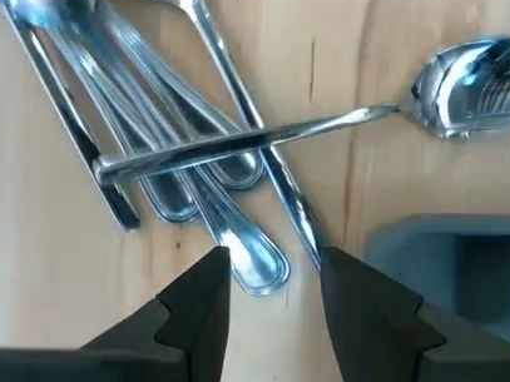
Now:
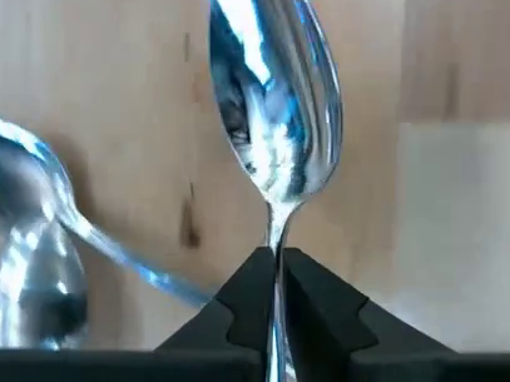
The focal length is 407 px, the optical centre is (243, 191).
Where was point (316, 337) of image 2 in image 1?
on the gripper
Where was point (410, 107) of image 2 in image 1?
out of view
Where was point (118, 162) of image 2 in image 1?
out of view
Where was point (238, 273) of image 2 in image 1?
on the gripper
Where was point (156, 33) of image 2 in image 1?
out of view
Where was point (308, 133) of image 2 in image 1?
out of view
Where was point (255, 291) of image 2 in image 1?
on the gripper
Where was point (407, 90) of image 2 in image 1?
out of view
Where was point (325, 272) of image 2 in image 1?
on the gripper
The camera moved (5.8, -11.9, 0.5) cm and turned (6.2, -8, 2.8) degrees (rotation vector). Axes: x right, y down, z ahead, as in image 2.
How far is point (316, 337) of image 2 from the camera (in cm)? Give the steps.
Same point in image 1: it moves with the camera, so can't triangulate
Depth by eye ≈ 7.2 cm
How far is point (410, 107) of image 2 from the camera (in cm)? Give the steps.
Same point in image 1: out of view, so can't triangulate
Depth by eye ≈ 13.9 cm
